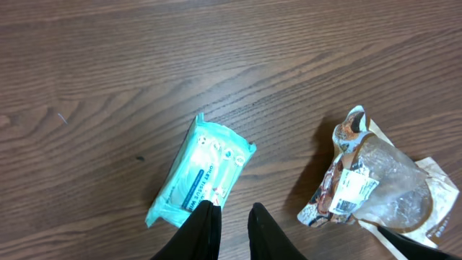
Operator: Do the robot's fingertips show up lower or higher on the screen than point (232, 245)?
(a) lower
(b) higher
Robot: (b)
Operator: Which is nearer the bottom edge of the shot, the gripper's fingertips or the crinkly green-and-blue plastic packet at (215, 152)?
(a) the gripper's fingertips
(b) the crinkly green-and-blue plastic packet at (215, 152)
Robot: (a)
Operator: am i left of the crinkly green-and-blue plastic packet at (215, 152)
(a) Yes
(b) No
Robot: (b)
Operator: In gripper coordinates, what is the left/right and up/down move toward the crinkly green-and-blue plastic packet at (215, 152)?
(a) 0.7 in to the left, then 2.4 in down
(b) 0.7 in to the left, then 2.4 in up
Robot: (a)
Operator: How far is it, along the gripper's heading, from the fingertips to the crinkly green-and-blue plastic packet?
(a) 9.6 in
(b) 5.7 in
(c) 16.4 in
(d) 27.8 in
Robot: (b)
